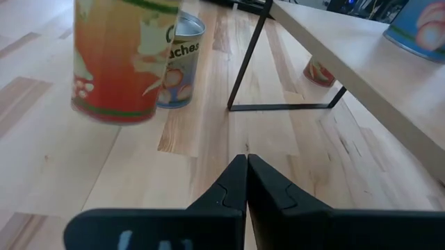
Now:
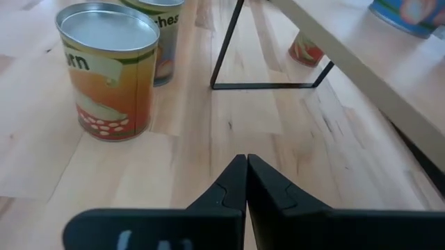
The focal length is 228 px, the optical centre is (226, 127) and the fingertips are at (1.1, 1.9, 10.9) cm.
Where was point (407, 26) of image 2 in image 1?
[424, 52]
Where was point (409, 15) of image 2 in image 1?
[425, 42]
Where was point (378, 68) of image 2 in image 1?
[390, 95]
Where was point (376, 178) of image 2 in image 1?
[398, 203]
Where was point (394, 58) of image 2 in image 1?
[409, 85]
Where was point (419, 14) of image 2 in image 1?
[436, 41]
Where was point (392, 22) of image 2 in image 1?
[408, 48]
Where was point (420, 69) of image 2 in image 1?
[438, 97]
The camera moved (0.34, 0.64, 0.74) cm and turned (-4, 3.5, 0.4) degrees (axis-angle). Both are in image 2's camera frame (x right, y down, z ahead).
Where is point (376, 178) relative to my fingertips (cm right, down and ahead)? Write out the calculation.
Match in image 1: (398, 203)
Lens distortion: small
With the camera's turn undone = (398, 203) rotated by (4, -3.5, -0.4) degrees = (374, 182)
Parallax in y = 182 - 178 = 4 px, too small to triangulate
Depth by eye: about 27.3 cm
Right of the camera: about 18.2 cm
Down from the camera: about 6.1 cm
From the fingertips = (right, down, depth) - fingertips = (18.2, 6.1, 27.3) - (1.1, 1.9, 10.9) = (17.1, 4.2, 16.4) cm
Between the fingers? no
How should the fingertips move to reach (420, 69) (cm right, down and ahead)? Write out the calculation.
Match in image 1: (438, 97)
Lens distortion: small, but the shift is too small to rely on once the turn is undone
Depth by eye: about 15.1 cm
Right of the camera: about 13.0 cm
Down from the camera: about -4.0 cm
From the fingertips = (right, down, depth) - fingertips = (13.0, -4.0, 15.1) - (1.1, 1.9, 10.9) = (11.9, -5.9, 4.2) cm
Between the fingers? no
